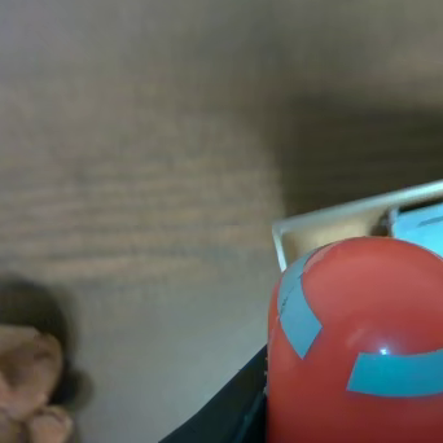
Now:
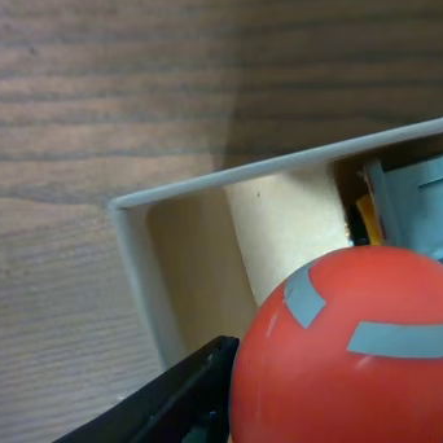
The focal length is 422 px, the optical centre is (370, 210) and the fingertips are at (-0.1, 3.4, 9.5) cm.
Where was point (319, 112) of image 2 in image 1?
[346, 191]
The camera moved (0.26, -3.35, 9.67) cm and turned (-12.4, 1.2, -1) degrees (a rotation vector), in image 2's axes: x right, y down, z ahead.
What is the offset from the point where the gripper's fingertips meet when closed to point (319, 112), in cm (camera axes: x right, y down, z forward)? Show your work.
Same point in image 1: (346, 191)
Lens distortion: small, but there's too little parallax to triangulate reliably
Estimated depth ≈ 19.0 cm
Right of the camera = (x - centre x) * depth / focal length = (319 - 370) * 19.0 / 422 = -2.3 cm
Down from the camera = (y - centre y) * depth / focal length = (112 - 210) * 19.0 / 422 = -4.4 cm
From the fingertips = (right, down, depth) - fingertips = (-2.3, -4.4, 19.0) - (-0.1, 3.4, 9.5) = (-2.2, -7.8, 9.5) cm
Between the fingers? no
